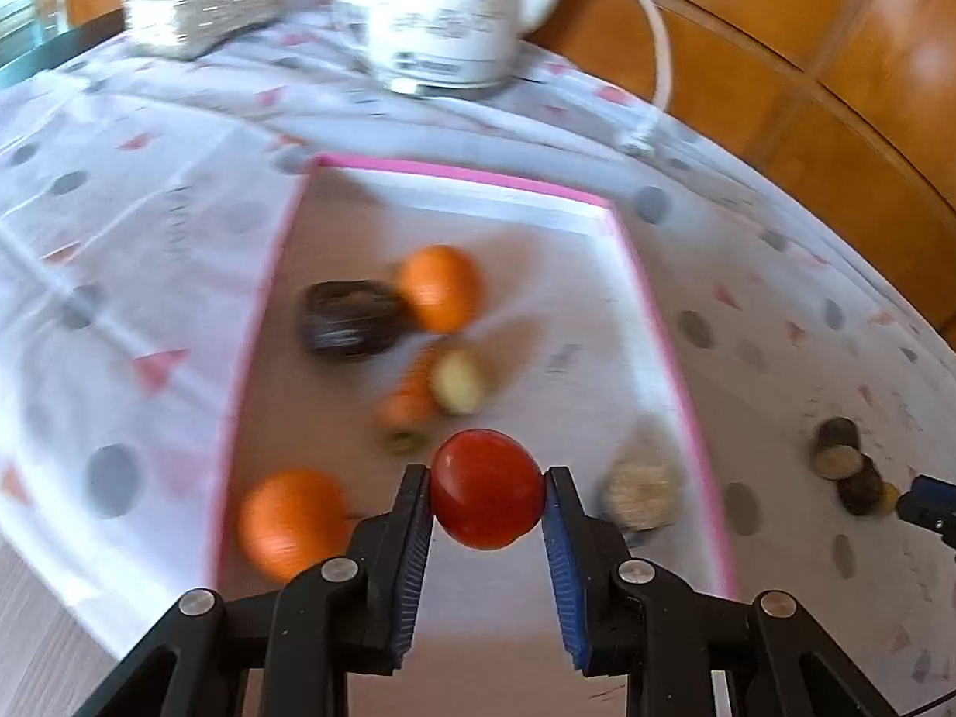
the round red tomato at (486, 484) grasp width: 0.027 meters.
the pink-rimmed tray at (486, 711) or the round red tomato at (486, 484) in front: The round red tomato.
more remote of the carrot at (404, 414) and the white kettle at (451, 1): The white kettle.
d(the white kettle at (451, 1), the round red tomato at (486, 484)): 0.385 meters.
